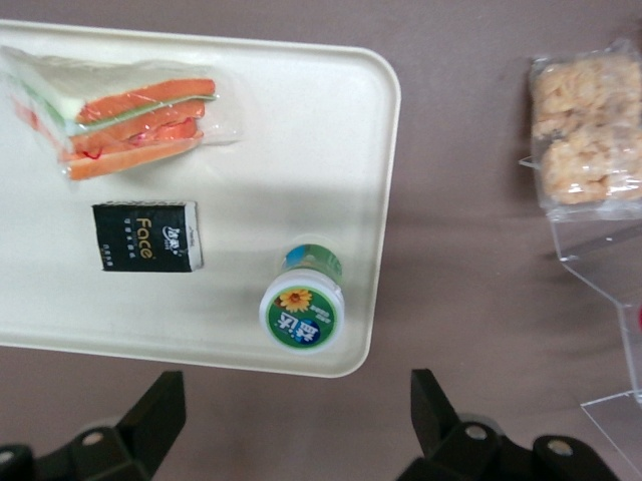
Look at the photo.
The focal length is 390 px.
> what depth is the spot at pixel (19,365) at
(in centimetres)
36.2 centimetres.
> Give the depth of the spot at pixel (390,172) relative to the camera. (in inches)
It's roughly 11.5 inches from the lens.
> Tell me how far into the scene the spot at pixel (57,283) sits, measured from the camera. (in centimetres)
The depth is 33.5 centimetres.
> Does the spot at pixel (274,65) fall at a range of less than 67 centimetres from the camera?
yes
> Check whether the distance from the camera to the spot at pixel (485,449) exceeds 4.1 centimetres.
yes
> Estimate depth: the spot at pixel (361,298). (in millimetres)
Somewhere near 326 millimetres.
